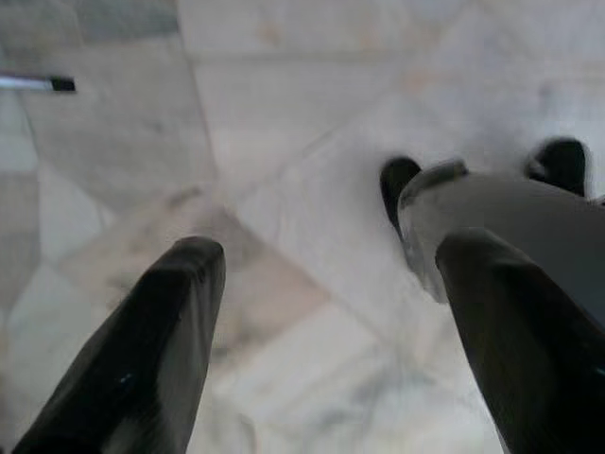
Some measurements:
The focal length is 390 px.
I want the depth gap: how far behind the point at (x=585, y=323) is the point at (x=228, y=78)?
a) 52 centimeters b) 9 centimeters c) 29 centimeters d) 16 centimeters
a)
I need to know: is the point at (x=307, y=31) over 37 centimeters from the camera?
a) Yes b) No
a)
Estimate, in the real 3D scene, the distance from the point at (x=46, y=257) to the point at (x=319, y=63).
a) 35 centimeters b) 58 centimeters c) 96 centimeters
b)
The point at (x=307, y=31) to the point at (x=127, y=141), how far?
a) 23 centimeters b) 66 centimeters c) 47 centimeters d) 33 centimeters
d)
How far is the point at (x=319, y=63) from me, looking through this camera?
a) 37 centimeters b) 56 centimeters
b)
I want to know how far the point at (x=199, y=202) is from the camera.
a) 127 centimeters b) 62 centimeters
b)
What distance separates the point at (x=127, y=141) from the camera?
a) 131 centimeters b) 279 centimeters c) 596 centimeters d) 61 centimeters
d)
